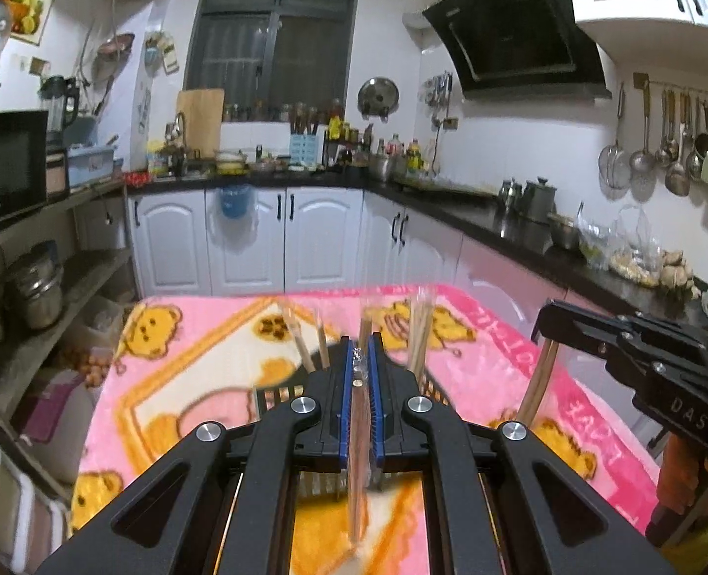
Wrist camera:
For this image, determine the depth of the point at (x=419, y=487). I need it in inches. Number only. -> 11.2
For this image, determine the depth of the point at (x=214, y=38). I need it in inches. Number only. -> 56.4
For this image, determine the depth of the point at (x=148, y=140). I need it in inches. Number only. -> 57.6
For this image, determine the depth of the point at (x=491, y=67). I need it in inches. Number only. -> 41.4
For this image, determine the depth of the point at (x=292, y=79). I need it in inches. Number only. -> 67.1
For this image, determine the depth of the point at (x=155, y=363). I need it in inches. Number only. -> 16.2
